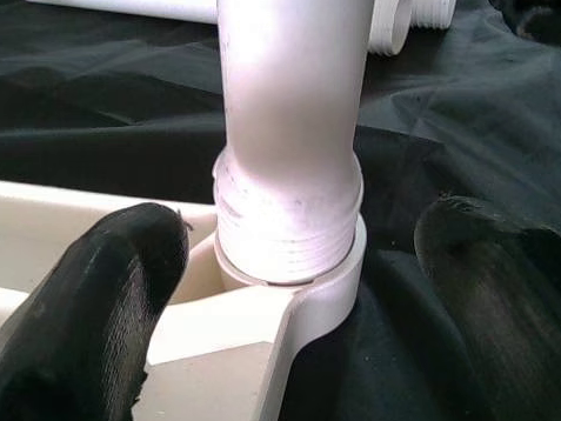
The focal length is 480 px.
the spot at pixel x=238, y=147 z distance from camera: 13.1 centimeters
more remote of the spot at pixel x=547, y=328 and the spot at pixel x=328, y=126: The spot at pixel x=328, y=126
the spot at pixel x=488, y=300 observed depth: 7.6 centimeters
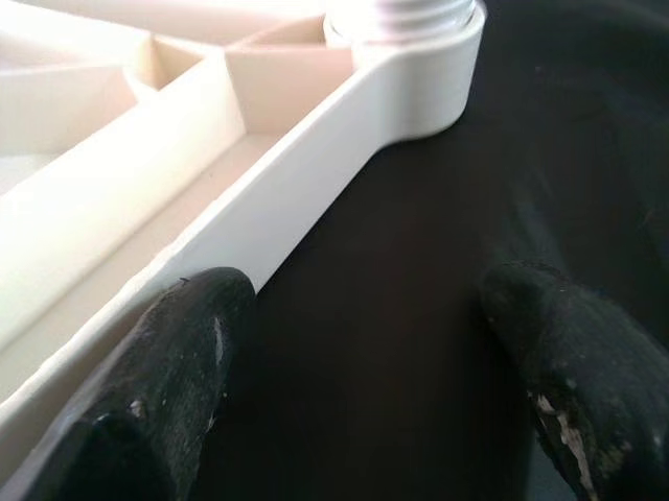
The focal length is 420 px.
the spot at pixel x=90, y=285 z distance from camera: 12.6 centimeters
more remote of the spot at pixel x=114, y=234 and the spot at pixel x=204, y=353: The spot at pixel x=114, y=234
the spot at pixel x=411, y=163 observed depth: 14.1 centimeters
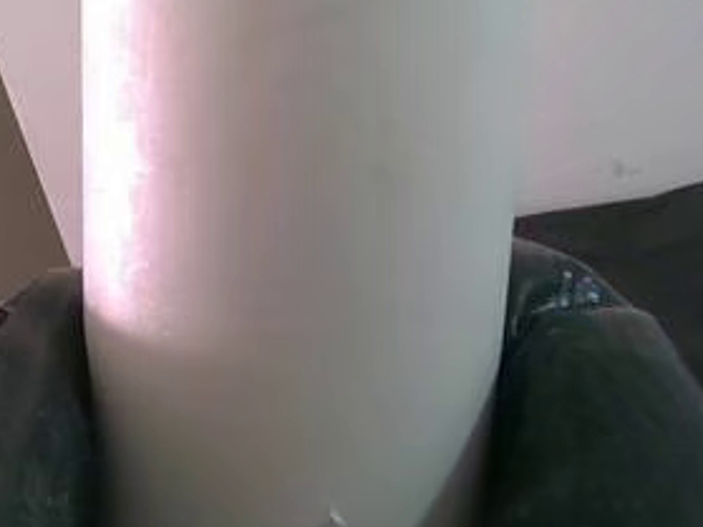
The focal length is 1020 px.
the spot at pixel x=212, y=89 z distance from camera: 6.6 centimeters
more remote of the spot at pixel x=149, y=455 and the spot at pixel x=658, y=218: The spot at pixel x=658, y=218
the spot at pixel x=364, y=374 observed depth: 7.0 centimeters
